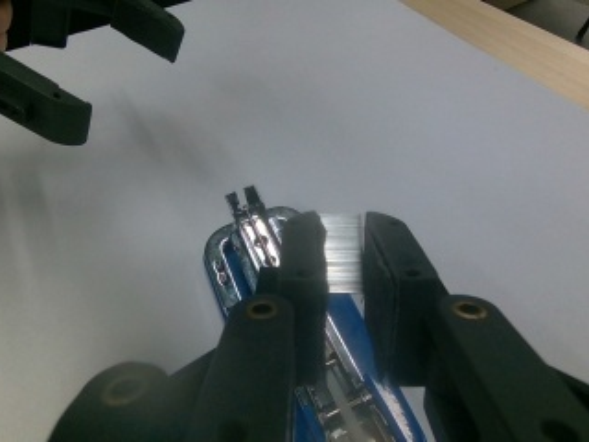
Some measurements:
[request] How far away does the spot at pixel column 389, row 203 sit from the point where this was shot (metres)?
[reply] approx. 0.226 m
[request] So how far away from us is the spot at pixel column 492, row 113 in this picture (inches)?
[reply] approx. 10.4 in
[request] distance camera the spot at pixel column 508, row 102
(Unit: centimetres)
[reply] approx. 26.9 cm
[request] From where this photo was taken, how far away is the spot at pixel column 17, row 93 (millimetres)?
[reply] approx. 153 mm
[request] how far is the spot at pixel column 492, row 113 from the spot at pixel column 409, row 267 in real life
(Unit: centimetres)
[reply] approx. 23.1 cm
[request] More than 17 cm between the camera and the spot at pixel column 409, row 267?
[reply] no
